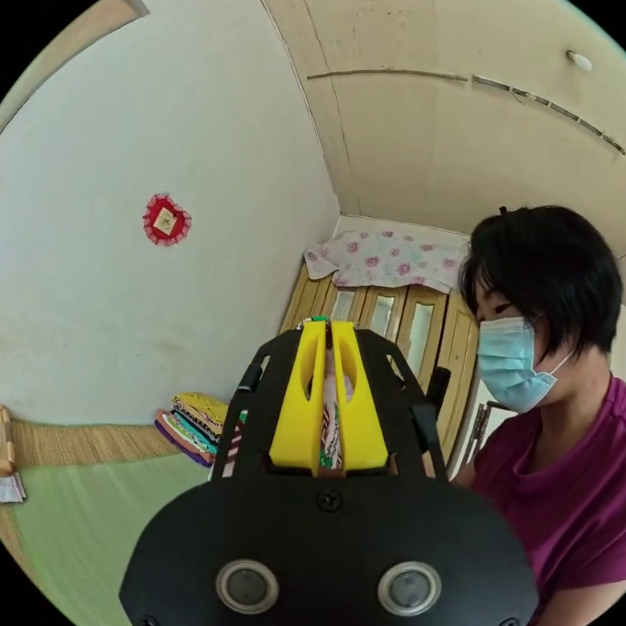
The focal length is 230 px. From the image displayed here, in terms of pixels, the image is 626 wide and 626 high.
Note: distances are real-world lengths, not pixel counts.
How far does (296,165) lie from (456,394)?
10.009 feet

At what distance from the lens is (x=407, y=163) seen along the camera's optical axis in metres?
2.38

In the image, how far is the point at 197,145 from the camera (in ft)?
3.90

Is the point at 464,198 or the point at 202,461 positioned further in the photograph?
the point at 464,198

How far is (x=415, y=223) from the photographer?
343.3cm

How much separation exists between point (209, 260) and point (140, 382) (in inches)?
39.04

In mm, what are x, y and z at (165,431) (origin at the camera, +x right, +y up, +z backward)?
(-1039, -785, -1242)

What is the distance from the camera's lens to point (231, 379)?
6.918 ft

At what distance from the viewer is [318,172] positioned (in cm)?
277.3

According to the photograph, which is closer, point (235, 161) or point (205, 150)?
point (205, 150)

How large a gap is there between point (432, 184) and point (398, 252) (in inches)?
46.54

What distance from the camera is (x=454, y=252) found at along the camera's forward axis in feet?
7.45

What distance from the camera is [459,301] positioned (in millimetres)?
2174

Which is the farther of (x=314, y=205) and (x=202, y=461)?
(x=314, y=205)

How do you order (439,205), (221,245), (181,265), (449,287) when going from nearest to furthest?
(181,265) → (221,245) → (449,287) → (439,205)

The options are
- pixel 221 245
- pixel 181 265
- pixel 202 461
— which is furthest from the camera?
pixel 221 245

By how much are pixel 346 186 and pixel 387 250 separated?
137.1 centimetres

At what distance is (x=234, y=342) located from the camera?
207.1 centimetres

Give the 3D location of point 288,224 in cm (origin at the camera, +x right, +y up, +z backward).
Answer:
(-28.8, 99.9, -246.6)

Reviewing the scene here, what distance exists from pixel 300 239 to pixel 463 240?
8.595 feet

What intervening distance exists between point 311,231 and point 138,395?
2.71 m

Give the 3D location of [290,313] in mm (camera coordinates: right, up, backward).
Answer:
(-278, 2, -2798)

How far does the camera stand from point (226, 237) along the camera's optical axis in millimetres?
1710
